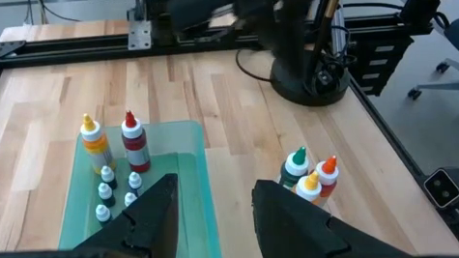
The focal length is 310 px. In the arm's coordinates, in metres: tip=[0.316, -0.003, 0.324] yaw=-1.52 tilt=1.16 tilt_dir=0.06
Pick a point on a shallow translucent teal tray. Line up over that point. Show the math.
Shallow translucent teal tray: at (174, 137)
Where the gripper would land: below the picture
Gap right in the picture ≈ -0.047 m
Gap up in the picture ≈ 0.300 m
Picture right, in the arm's axes = (cos(yaw), sin(yaw)) = (cos(-1.52), sin(-1.52)) = (0.051, -0.999)
Picture up, in the arm's axes = (-sin(yaw), cos(yaw)) = (0.999, 0.051)
Move = gap right · picture right + gap up · picture up = -0.047 · (0.051, -0.999) + 0.300 · (0.999, 0.051) = (0.297, 0.062) m
Goal = tip + move = (0.316, -0.003) + (0.297, 0.062) = (0.613, 0.059) m
Distance to move = √(0.297² + 0.062²) = 0.303 m
Lined up to begin with (within 0.02 m)? 0.303 ≥ 0.02, so no
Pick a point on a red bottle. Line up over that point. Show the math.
Red bottle: at (133, 132)
Where the gripper would land: below the picture
Gap right in the picture ≈ -0.097 m
Gap up in the picture ≈ 0.251 m
Picture right, in the arm's axes = (cos(yaw), sin(yaw)) = (cos(-1.52), sin(-1.52)) = (0.051, -0.999)
Picture up, in the arm's axes = (-sin(yaw), cos(yaw)) = (0.999, 0.051)
Move = gap right · picture right + gap up · picture up = -0.097 · (0.051, -0.999) + 0.251 · (0.999, 0.051) = (0.246, 0.110) m
Goal = tip + move = (0.316, -0.003) + (0.246, 0.110) = (0.562, 0.107) m
Distance to move = √(0.246² + 0.110²) = 0.269 m
Lined up to begin with (within 0.02 m)? 0.269 ≥ 0.02, so no
